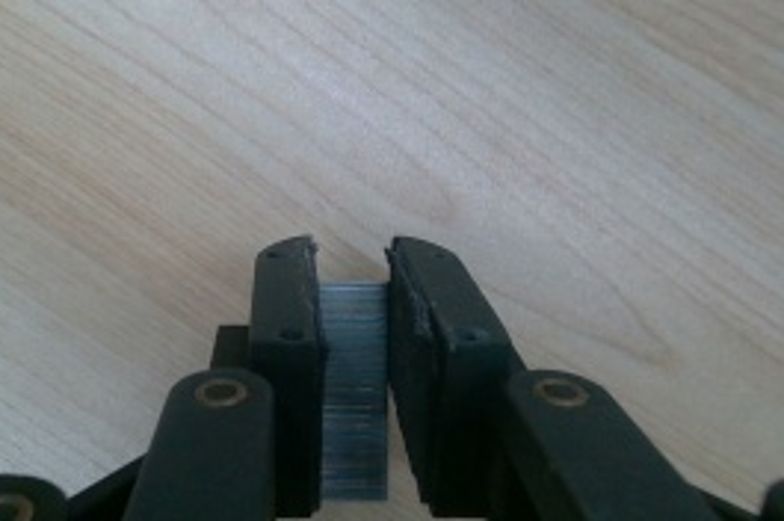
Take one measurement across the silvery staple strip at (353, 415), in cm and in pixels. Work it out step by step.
Actual size: about 3.2 cm
Edge pixels: (353, 282), (353, 498)
Size in pixels = 498 - 282 = 216 px
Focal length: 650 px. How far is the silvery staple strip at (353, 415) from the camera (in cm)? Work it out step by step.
Depth = focal length * actual size / size in pixels = 650 * 3.2 / 216 = 9.6 cm
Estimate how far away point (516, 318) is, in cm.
12.0
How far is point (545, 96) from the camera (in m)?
0.120
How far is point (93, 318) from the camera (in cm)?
11.9
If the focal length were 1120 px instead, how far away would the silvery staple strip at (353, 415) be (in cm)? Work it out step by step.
Depth = focal length * actual size / size in pixels = 1120 * 3.2 / 216 = 16.6 cm
